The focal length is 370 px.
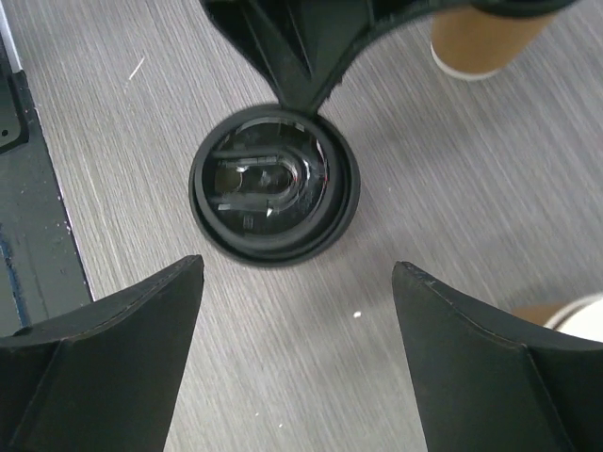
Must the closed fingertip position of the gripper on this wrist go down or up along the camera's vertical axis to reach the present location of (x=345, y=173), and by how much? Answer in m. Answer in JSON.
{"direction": "up", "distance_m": 0.045}

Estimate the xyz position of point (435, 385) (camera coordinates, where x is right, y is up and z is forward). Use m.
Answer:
(0.037, -0.045, 0.103)

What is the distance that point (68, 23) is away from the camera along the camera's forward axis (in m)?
0.340

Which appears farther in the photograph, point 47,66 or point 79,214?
point 47,66

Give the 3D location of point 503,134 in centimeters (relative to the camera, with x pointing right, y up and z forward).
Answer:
(15.1, 6.9, 27.5)

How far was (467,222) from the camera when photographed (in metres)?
0.269

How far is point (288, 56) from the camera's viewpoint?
0.506 feet

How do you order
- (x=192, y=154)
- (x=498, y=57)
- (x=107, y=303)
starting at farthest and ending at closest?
(x=192, y=154), (x=498, y=57), (x=107, y=303)

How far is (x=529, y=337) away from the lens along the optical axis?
73 millimetres

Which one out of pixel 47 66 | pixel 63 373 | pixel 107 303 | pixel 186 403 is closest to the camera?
pixel 63 373

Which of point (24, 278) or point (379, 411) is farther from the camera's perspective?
point (24, 278)

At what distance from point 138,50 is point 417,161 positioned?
0.262 meters

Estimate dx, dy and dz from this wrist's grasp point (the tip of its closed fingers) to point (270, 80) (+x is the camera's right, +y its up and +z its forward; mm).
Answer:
(-12, 85, 21)

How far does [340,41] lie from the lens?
0.138 meters

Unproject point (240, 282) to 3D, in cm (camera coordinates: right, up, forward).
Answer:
(-4.8, -4.4, 28.3)

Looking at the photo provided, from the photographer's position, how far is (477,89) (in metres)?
0.282

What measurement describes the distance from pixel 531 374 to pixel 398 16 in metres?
0.104

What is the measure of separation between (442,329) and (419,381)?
2.9 centimetres

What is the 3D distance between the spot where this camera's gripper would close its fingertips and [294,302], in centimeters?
13.3

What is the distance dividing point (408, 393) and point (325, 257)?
0.366 feet

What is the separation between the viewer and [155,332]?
0.341 feet

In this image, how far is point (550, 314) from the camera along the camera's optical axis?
0.176 meters

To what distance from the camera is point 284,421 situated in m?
0.264

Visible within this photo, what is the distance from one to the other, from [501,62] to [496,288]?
16.0cm

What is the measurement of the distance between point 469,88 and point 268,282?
8.50 inches

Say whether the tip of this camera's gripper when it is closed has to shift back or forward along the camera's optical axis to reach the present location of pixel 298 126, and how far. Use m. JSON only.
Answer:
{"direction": "forward", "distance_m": 0.041}

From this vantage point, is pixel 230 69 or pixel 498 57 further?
pixel 230 69
